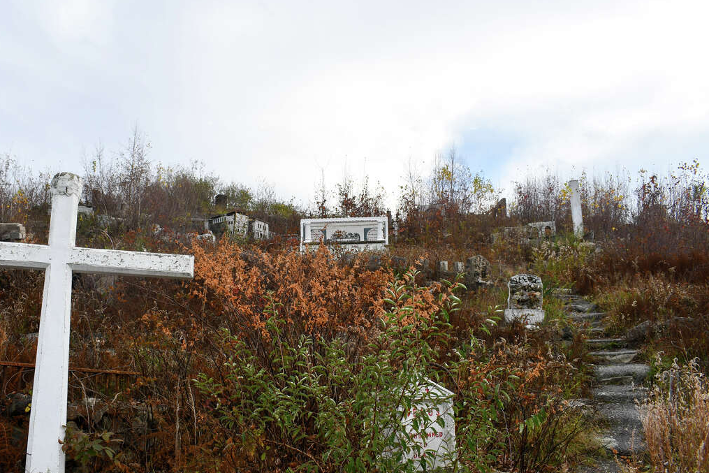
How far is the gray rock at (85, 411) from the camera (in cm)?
386.5
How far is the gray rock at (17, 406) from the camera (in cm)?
398.2
